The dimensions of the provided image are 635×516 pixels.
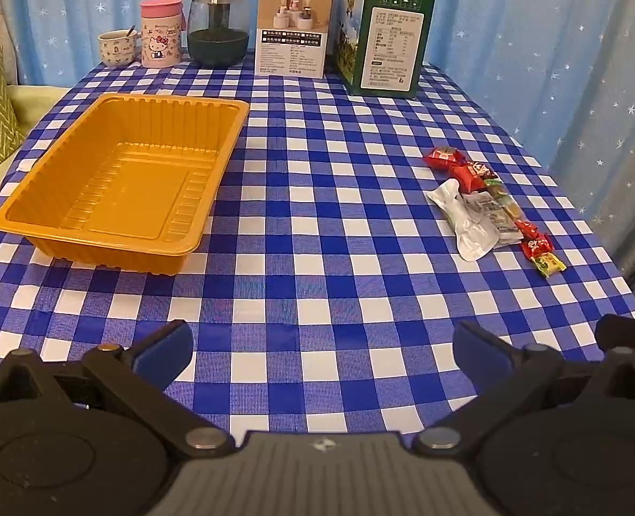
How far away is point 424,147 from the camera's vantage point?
565 millimetres

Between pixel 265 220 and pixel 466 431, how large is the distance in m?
0.38

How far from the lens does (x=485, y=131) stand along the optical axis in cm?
62.9

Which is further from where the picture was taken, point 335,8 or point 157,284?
point 335,8

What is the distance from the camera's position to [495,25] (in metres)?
0.82

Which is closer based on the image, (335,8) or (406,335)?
(406,335)

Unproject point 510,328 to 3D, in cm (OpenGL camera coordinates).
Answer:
(18.7, -7.1, -35.1)

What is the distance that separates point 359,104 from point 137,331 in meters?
0.51

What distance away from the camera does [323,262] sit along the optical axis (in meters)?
0.39

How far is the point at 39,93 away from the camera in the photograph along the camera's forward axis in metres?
0.98

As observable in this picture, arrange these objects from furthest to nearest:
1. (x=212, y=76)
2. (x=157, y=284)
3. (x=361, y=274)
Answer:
(x=212, y=76) > (x=361, y=274) > (x=157, y=284)

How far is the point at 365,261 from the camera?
1.303ft

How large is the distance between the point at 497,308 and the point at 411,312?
0.308 ft

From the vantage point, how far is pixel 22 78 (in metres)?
1.05

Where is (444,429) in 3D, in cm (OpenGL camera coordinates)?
(2.2, -3.1, -6.4)

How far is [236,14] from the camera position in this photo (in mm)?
667

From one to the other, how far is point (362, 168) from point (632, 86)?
3.060 feet

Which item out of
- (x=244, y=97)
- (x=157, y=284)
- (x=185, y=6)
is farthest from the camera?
(x=185, y=6)

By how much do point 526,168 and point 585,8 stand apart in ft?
2.13

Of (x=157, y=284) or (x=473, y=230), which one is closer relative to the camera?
(x=157, y=284)

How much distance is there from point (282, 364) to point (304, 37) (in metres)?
0.60

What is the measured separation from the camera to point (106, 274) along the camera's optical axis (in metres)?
0.34

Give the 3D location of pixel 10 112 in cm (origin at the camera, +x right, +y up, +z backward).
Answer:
(-100.2, 44.4, -93.9)
